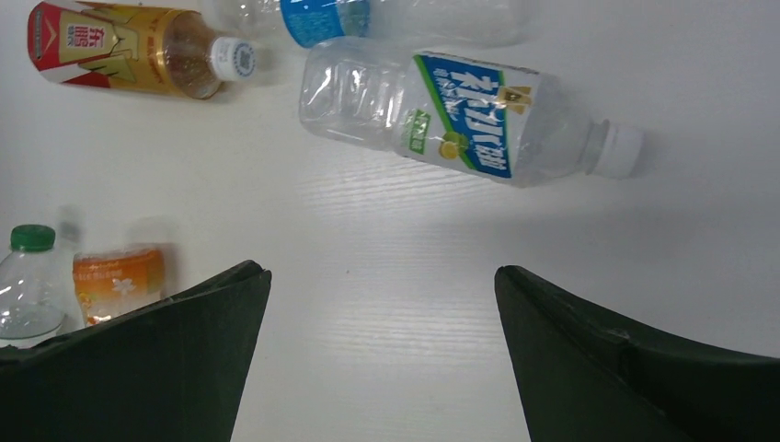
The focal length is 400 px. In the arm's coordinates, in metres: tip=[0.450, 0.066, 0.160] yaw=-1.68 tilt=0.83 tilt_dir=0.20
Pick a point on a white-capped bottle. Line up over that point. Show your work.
White-capped bottle: pixel (480, 119)
Where the gripper would land: (445, 227)
Gap right in the picture ≈ 0.029 m
Gap up in the picture ≈ 0.066 m
Picture right, in the arm's axes = (cos(yaw), sin(yaw)) = (cos(-1.68), sin(-1.68)) = (-0.109, -0.994)
Picture up, in the arm's axes = (-sin(yaw), cos(yaw)) = (0.994, -0.109)
Move = gap right × picture right + gap up × picture up = 0.029 × (-0.109, -0.994) + 0.066 × (0.994, -0.109) = (0.062, -0.036) m
Target = tip + move = (0.450, 0.066) + (0.062, -0.036) = (0.512, 0.030) m
Distance to move = √(0.062² + (-0.036)²) = 0.072 m
Lined up already (within 0.02 m)? 0.072 ≥ 0.02, so no
